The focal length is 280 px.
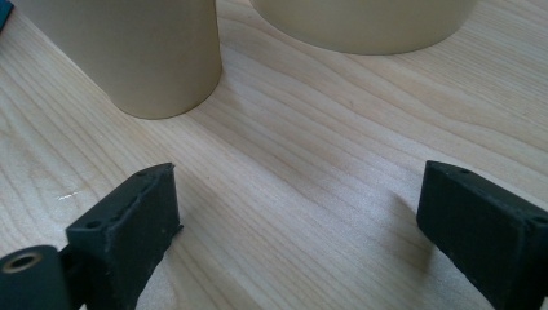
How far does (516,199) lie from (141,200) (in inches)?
3.33

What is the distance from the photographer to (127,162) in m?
0.110

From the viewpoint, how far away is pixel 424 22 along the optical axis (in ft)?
0.412

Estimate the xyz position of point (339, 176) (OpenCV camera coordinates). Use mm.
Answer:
(25, 8, 108)

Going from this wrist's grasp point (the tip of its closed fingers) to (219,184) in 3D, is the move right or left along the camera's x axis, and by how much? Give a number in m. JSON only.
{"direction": "left", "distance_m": 0.029}

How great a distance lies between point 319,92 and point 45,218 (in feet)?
0.385

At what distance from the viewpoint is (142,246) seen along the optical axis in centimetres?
6.3

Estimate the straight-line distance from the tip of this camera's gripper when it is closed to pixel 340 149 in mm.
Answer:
20

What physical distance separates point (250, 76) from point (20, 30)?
0.413ft

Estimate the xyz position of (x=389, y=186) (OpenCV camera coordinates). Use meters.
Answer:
(0.044, 0.012, 0.105)

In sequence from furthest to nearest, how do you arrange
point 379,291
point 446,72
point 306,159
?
1. point 446,72
2. point 306,159
3. point 379,291

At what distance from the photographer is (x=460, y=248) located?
0.072m

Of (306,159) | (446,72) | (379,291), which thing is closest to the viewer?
(379,291)

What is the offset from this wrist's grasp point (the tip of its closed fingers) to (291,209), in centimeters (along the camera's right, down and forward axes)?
(-0.2, 1.3, -1.1)

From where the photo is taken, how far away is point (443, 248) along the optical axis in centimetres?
7.8

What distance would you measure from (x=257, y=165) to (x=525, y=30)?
158mm

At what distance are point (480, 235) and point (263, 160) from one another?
0.071m

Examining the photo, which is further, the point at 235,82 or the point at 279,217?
the point at 235,82

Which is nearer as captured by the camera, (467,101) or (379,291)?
(379,291)

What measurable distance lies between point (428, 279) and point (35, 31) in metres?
0.211

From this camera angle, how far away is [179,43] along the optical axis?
93 mm

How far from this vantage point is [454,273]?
9.1 centimetres

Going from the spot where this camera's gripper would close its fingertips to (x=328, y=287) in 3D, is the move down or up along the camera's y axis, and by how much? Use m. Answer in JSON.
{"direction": "down", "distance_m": 0.036}

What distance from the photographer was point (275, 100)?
0.125 meters

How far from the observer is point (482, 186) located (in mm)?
69

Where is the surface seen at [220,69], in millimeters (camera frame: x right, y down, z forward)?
(-24, -39, 127)
